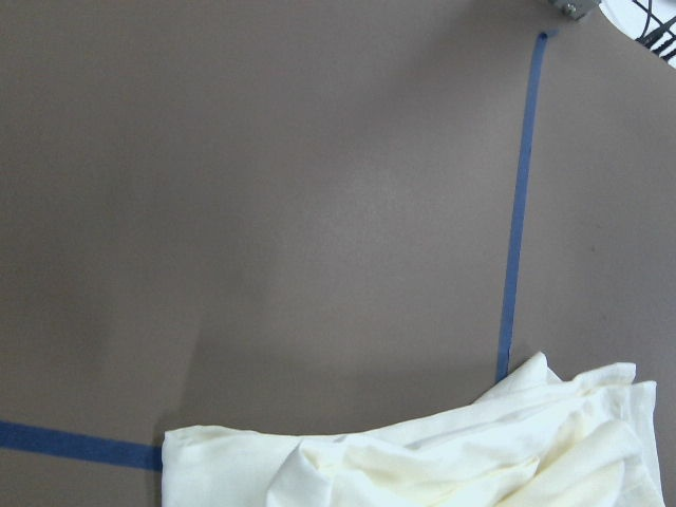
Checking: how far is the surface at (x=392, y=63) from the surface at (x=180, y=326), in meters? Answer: about 0.208m
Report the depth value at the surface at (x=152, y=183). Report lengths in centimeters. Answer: about 23.8cm
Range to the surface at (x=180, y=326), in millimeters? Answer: about 230mm
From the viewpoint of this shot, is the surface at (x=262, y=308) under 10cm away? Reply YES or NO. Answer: NO
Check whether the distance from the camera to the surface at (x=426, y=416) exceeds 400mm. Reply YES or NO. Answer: NO
